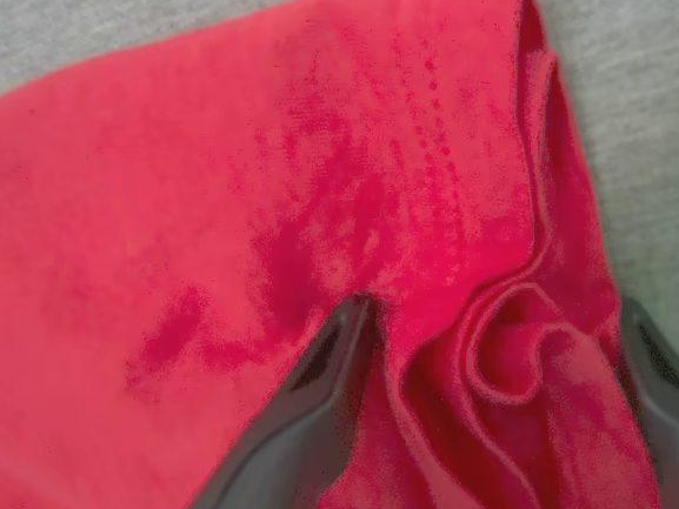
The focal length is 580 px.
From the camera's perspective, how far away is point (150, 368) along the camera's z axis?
0.387 ft

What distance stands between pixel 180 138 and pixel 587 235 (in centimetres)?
7.0

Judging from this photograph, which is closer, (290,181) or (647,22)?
(647,22)

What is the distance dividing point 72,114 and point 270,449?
73 mm

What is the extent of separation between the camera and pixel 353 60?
9.3 cm

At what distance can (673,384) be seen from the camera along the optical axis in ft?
0.24

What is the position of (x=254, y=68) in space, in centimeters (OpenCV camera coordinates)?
(-1.3, -3.0, 9.8)

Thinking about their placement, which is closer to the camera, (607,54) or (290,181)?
(607,54)

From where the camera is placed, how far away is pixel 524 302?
8.5 centimetres

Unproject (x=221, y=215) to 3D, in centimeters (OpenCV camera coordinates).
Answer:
(-1.9, -0.7, 10.6)

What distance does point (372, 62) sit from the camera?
0.09 m

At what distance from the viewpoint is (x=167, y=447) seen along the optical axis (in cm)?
11.8

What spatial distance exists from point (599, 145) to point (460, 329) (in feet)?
0.12

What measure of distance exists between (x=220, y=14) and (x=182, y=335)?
5.8cm

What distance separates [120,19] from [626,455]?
118 mm

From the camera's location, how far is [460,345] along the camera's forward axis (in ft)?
0.29

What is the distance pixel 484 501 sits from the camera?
90mm

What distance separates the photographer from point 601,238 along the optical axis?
0.08 metres

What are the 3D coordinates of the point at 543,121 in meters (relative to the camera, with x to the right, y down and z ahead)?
(0.030, -0.020, 0.082)

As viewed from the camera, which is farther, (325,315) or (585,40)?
(325,315)

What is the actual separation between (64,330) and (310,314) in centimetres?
5.1
